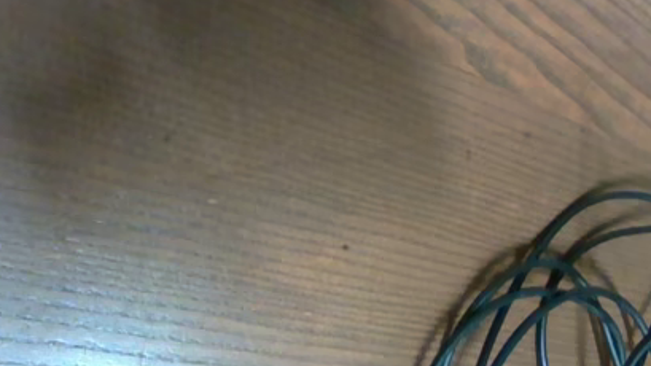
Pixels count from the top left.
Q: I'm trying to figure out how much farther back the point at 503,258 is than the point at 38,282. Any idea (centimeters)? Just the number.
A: 7.7
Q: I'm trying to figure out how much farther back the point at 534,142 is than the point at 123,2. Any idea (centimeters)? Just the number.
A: 7.4
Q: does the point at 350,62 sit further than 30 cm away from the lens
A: no
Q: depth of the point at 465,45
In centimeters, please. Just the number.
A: 23.3
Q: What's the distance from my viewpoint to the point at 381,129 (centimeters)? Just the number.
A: 21.7
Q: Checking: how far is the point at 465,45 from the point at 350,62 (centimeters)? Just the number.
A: 6.0
